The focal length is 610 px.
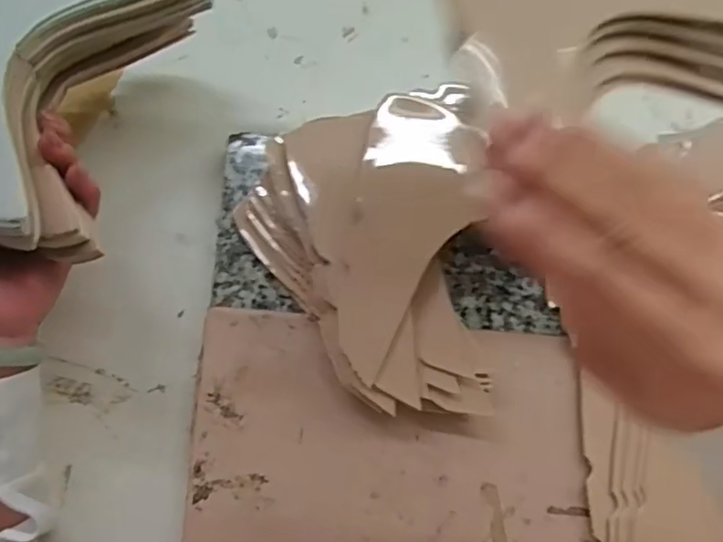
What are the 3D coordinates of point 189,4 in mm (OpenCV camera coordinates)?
(-105, -161, 360)

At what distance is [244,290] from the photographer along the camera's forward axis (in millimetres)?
377

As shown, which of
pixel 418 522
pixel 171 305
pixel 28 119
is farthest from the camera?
pixel 171 305

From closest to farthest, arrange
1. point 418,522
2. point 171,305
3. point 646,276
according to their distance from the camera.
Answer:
point 646,276
point 418,522
point 171,305

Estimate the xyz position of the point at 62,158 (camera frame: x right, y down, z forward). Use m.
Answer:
(-0.159, -0.060, 0.304)

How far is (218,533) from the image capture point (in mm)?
329

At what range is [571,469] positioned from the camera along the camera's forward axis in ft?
1.215

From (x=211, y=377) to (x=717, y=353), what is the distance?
252 millimetres

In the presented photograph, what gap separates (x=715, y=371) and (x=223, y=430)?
24.5cm

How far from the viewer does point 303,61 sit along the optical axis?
0.465m

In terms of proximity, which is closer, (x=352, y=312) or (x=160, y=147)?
(x=352, y=312)

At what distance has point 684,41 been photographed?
0.303 meters

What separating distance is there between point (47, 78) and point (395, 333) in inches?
9.74

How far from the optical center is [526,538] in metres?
0.355

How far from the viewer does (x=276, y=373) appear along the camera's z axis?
14.14 inches

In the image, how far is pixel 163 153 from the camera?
1.376 feet

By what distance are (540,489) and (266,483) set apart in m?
0.157

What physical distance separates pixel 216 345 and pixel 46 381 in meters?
0.112

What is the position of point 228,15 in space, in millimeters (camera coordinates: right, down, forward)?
(-104, -197, 465)

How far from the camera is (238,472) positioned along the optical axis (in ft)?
1.125

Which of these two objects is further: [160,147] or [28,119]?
[160,147]

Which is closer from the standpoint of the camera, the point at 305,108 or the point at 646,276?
the point at 646,276

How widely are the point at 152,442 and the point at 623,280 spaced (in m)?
0.285
